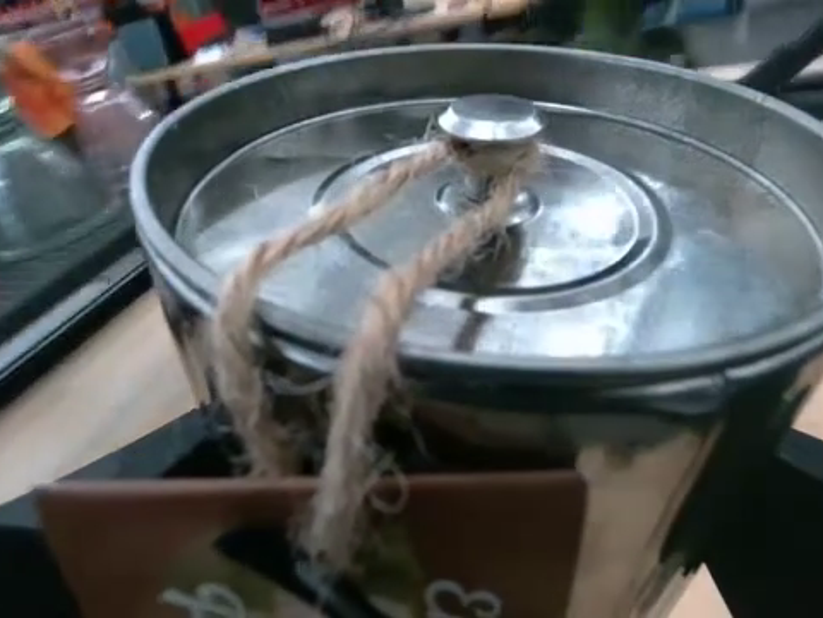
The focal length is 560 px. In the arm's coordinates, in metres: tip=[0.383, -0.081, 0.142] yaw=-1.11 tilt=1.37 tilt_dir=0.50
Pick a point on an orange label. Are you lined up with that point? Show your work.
Orange label: pixel (42, 93)
Where the gripper would land if lowered vertically: (465, 412)
Gap right in the image ~ -0.211 m
Gap up in the image ~ 0.242 m
Image right, in the arm's axes = (cos(yaw), sin(yaw)) = (cos(-1.11), sin(-1.11)) = (0.445, -0.896)
Image up, in the arm's axes = (-sin(yaw), cos(yaw)) = (0.896, 0.445)
Move = gap right * image right + gap up * image up = -0.211 * (0.445, -0.896) + 0.242 * (0.896, 0.445) = (0.123, 0.297) m
Goal = tip + move = (0.383, -0.081) + (0.123, 0.297) = (0.506, 0.216) m
Distance to move = sqrt(0.123**2 + 0.297**2) = 0.321 m
Lined up (within 0.02 m)? 0.321 >= 0.02, so no
